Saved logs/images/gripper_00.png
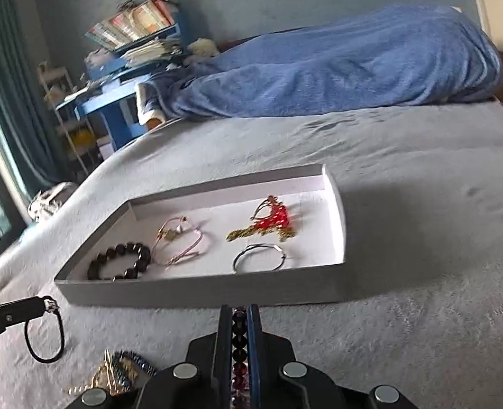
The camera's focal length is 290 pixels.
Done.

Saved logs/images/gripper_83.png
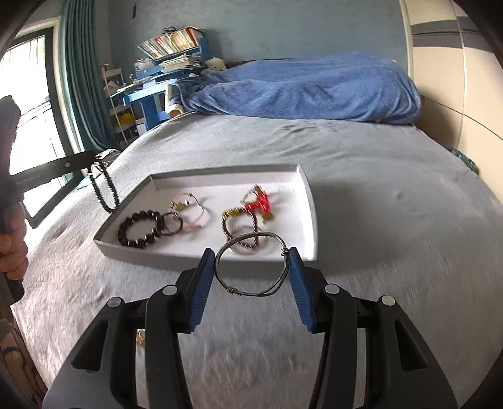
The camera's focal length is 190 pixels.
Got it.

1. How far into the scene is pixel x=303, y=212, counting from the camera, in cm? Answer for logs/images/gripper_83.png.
26.1
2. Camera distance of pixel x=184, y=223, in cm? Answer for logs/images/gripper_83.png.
27.7
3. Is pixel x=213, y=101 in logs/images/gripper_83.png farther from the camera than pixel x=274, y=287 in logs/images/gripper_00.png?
yes
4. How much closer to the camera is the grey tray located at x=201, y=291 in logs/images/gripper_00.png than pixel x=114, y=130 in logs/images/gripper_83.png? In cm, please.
143.9
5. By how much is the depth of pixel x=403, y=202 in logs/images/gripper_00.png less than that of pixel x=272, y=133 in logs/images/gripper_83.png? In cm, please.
26.4
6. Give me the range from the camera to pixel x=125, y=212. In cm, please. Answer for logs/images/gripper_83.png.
28.7
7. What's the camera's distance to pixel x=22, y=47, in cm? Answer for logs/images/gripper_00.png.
142.7
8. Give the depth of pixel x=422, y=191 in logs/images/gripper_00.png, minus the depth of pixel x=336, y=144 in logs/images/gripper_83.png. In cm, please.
-16.0
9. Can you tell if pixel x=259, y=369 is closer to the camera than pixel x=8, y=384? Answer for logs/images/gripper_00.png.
yes
